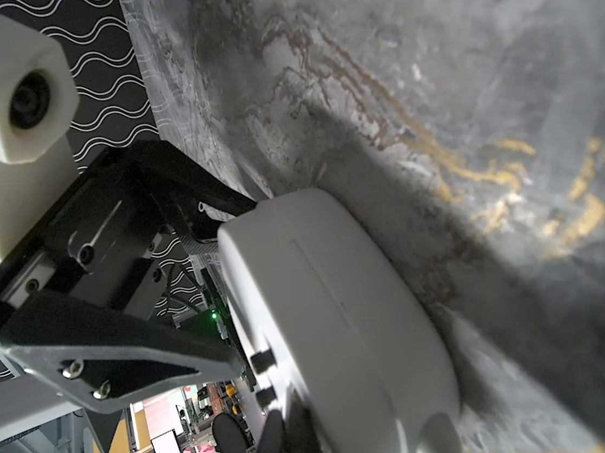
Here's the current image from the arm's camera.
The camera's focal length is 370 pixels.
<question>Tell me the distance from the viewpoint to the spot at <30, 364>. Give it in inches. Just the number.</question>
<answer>5.3</answer>
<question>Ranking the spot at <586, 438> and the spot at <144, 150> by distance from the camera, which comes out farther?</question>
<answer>spot at <144, 150></answer>
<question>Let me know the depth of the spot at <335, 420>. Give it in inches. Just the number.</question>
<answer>3.3</answer>
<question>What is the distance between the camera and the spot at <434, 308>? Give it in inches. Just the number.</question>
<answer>3.7</answer>
